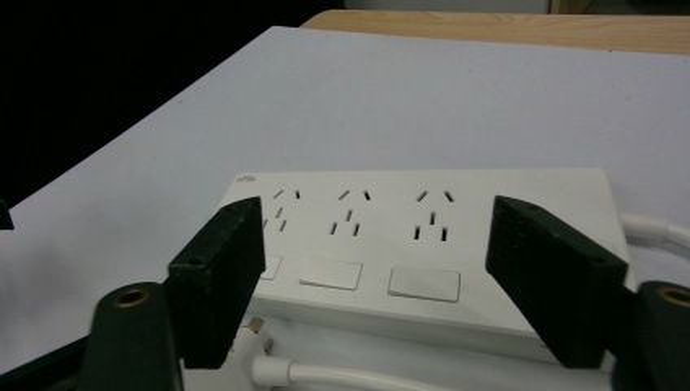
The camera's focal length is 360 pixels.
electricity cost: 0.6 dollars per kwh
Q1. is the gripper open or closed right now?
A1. it's open, with a wide gap between the fingers.

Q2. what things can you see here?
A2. white power strip, white plug and cables, white table surface, black gripper fingers

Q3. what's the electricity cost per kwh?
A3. it's 0.6 dollars per kwh.

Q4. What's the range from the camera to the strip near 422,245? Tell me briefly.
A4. In camera coordinates, the strip near 422,245 has a depth of 6.5 inches.

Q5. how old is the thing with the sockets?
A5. can't tell its age from the photo.

